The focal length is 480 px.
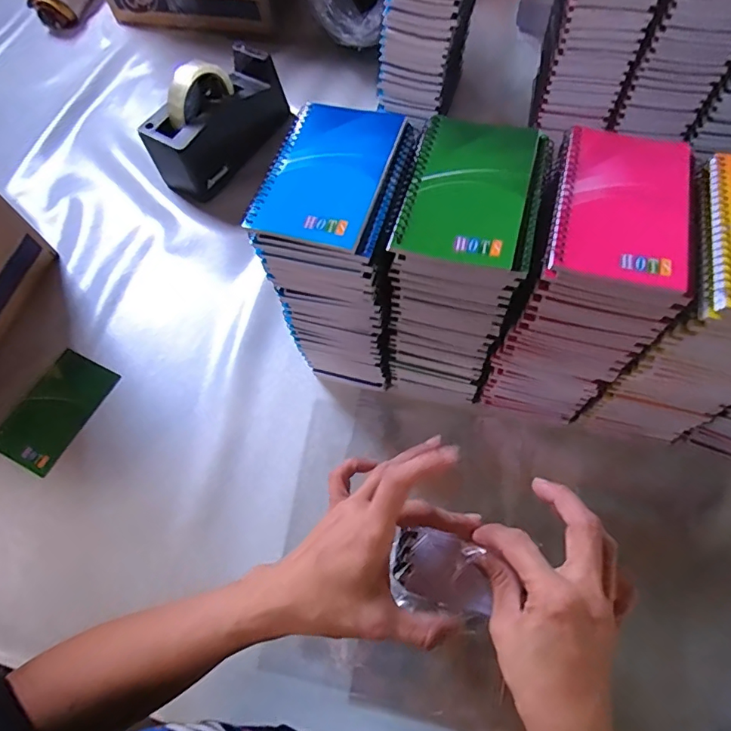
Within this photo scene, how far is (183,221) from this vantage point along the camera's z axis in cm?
63.7

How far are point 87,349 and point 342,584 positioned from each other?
44.3 cm

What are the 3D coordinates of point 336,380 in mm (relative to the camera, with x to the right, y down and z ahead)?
(-32, 17, 535)

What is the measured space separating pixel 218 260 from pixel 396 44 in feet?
1.131

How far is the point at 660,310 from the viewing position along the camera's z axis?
1.023ft

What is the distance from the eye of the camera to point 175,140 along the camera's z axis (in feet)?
1.895

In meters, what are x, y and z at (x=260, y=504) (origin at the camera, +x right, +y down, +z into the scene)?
(-0.106, 0.140, 0.487)

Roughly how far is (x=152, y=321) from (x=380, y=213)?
0.358 m

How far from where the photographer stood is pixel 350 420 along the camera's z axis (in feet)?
1.734

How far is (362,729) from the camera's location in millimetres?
407

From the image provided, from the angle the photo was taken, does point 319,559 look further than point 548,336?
No

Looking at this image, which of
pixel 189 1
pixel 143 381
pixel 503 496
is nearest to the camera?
pixel 503 496

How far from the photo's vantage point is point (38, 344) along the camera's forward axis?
1.928 ft

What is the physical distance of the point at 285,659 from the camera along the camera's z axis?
42.5 cm

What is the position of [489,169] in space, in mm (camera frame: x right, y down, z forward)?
(88, -139, 342)

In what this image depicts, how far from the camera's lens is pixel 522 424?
0.506 meters

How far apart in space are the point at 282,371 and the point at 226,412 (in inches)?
3.00

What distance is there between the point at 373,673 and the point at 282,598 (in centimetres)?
19.2

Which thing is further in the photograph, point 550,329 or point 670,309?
point 550,329

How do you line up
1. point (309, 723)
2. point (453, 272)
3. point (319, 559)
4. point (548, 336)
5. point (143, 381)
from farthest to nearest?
point (143, 381), point (309, 723), point (548, 336), point (453, 272), point (319, 559)

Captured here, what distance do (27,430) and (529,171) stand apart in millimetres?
545

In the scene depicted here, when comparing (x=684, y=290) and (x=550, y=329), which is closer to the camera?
(x=684, y=290)

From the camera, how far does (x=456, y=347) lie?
424 millimetres
